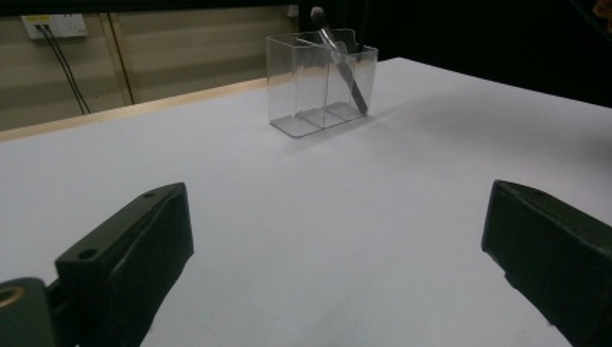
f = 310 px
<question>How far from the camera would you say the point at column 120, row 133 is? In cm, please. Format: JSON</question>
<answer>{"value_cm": 35.1}</answer>
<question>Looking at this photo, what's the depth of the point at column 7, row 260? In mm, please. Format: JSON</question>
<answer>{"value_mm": 202}</answer>
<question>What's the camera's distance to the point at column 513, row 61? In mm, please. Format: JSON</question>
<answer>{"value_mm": 841}</answer>
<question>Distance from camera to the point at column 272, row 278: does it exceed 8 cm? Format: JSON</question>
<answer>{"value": true}</answer>
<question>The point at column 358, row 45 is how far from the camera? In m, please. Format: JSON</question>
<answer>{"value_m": 0.392}</answer>
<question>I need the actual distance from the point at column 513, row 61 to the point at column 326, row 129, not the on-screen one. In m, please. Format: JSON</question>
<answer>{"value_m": 0.747}</answer>
